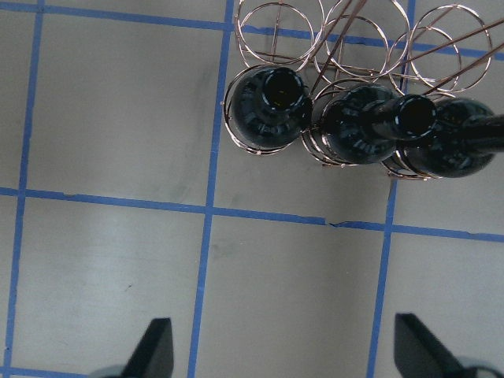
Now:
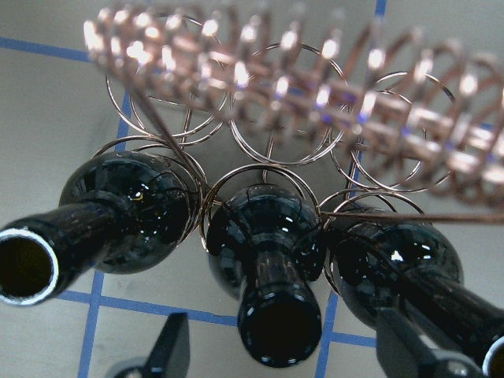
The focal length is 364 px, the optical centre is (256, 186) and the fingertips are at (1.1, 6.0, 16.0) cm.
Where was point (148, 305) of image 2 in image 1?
[250, 212]
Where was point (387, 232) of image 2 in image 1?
[445, 107]
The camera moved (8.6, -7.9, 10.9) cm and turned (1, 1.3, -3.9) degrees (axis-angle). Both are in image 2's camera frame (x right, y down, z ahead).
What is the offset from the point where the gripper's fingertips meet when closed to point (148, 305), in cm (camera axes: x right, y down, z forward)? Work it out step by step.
In image 1: (250, 212)
Lens distortion: small
With the camera's turn undone = (250, 212) rotated by (-1, -1.3, 3.9) degrees = (240, 218)
Parallax in x = 240 - 148 = 92 px
Pixels from centre = 240 - 256 = -16 px
Depth = (focal length * move right - pixels from centre * move ahead) / parallax = (364 * 8.6 - (-16) * 10.9) / 92 = (3130.4 - (-174.4)) / 92 = 3304.8 / 92 = 35.9 cm
Right of the camera = (x - centre x) * depth / focal length = (148 - 256) * 35.9 / 364 = -10.7 cm
Down from the camera = (y - centre y) * depth / focal length = (305 - 186) * 35.9 / 364 = 11.7 cm
From the fingertips = (right, down, depth) - fingertips = (-10.7, 11.7, 35.9) - (1.1, 6.0, 16.0) = (-11.8, 5.7, 19.9) cm
Is that point where the fingertips would close? no
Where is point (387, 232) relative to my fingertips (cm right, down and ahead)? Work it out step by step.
In image 1: (445, 107)
Lens distortion: small
With the camera's turn undone = (445, 107) rotated by (-1, -1.3, 3.9) degrees = (439, 127)
Parallax in y = 127 - 232 = -105 px
Pixels from centre = 127 - 186 = -59 px
Depth = (focal length * move down - pixels from centre * move ahead) / parallax = (364 * (-7.9) - (-59) * 10.9) / (-105) = (-2875.6 - (-643.1)) / (-105) = -2232.5 / (-105) = 21.3 cm
Right of the camera = (x - centre x) * depth / focal length = (387 - 256) * 21.3 / 364 = 7.7 cm
Down from the camera = (y - centre y) * depth / focal length = (232 - 186) * 21.3 / 364 = 2.7 cm
From the fingertips = (right, down, depth) - fingertips = (7.7, 2.7, 21.3) - (1.1, 6.0, 16.0) = (6.6, -3.3, 5.3) cm
Is that point where the fingertips would close? no
